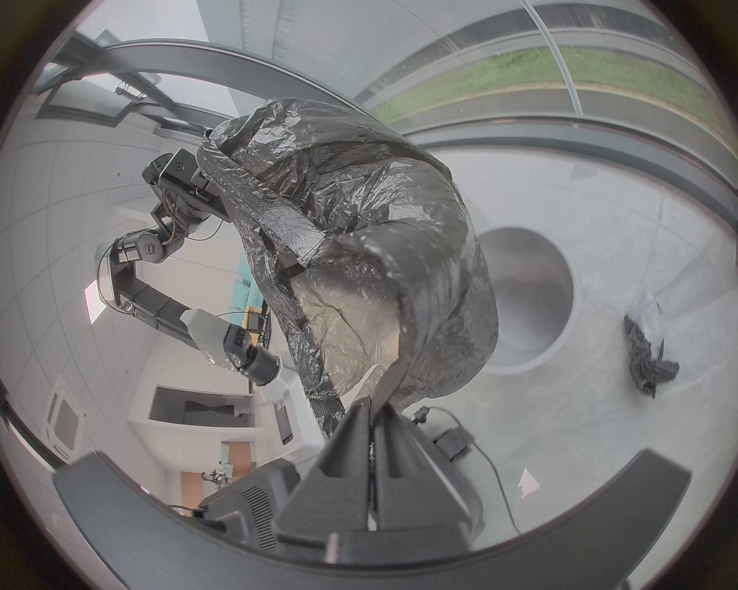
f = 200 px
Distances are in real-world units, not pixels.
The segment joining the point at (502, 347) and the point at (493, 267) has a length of 206 millimeters.
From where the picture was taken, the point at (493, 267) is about 383 millimeters away.
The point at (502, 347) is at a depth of 430 millimeters.
